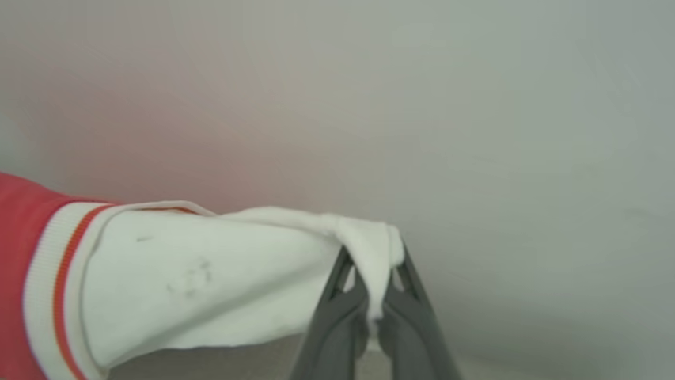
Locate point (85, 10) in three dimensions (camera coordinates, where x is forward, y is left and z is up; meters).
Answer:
(0.280, 0.172, 0.122)

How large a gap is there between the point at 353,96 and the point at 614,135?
17.5cm

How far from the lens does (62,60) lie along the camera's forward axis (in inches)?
12.31

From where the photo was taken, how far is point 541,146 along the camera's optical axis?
25.8 cm

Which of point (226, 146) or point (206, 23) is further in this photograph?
point (226, 146)

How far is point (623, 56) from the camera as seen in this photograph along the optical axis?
0.211m

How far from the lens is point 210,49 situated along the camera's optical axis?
0.903 feet

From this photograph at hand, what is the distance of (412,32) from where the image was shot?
0.769 feet

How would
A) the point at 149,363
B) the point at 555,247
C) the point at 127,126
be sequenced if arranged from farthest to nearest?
the point at 127,126
the point at 555,247
the point at 149,363

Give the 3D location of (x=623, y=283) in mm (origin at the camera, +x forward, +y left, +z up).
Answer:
(316, -255, -83)

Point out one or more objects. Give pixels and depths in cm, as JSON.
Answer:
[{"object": "pale wall", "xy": [574, 96], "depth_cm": 23.2}]

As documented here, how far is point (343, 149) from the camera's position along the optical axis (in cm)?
30.1

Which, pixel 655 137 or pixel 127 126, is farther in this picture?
pixel 127 126

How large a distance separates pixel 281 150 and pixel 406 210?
0.114 metres

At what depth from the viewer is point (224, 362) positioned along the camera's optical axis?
0.835 feet

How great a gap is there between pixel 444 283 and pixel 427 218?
92mm

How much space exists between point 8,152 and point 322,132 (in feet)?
1.105

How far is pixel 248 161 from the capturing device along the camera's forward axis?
332 mm
